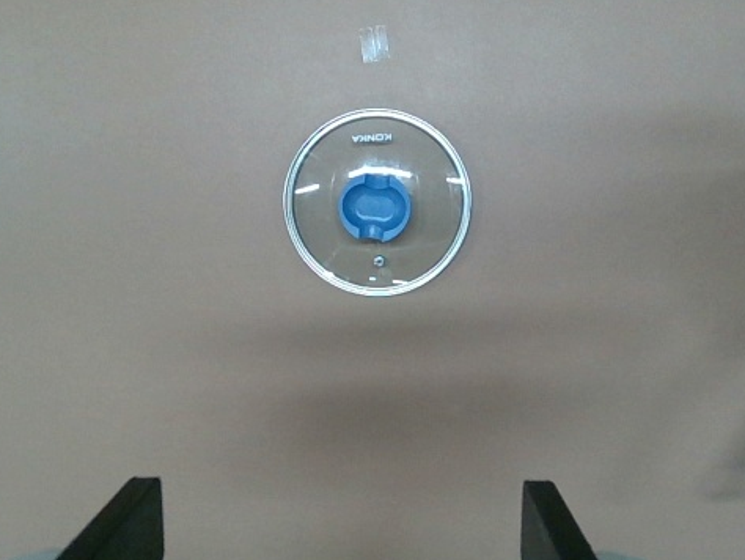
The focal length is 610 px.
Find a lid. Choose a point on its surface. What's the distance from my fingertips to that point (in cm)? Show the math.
Where the fingertips would meet: pixel (345, 492), depth ~ 16.4 cm
Lid: pixel (379, 208), depth ~ 52.6 cm
Ahead = object depth - fingertip depth = 52.6 - 16.4 = 36.2 cm
Right of the fingertips ~ 0.7 cm
Down from the fingertips ~ -10.8 cm
Total distance = sqrt(ahead**2 + right**2 + down**2) = sqrt(36.2**2 + 0.7**2 + (-10.8)**2) = 37.8 cm
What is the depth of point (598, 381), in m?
0.58
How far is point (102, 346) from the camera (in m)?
0.59
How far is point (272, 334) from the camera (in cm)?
58.5
